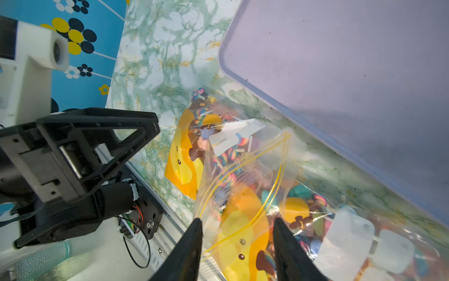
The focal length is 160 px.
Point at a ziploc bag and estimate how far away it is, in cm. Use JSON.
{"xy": [242, 193], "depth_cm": 18.7}
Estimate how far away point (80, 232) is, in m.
0.263
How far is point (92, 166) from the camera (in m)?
0.144
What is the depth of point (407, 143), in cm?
14.8
